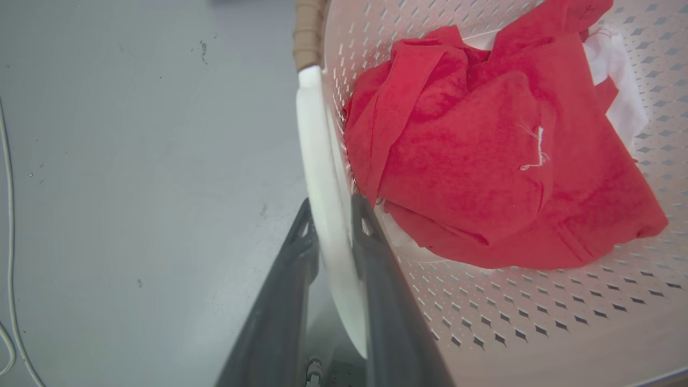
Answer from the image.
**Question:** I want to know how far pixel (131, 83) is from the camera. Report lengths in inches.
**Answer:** ~17.1 inches

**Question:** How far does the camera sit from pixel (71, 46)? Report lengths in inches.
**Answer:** ~17.1 inches

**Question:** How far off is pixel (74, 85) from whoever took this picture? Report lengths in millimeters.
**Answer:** ~437 millimeters

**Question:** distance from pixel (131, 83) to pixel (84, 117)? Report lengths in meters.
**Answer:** ~0.105 meters

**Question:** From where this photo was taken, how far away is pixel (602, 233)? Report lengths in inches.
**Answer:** ~7.8 inches

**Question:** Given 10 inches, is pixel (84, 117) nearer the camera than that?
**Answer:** No

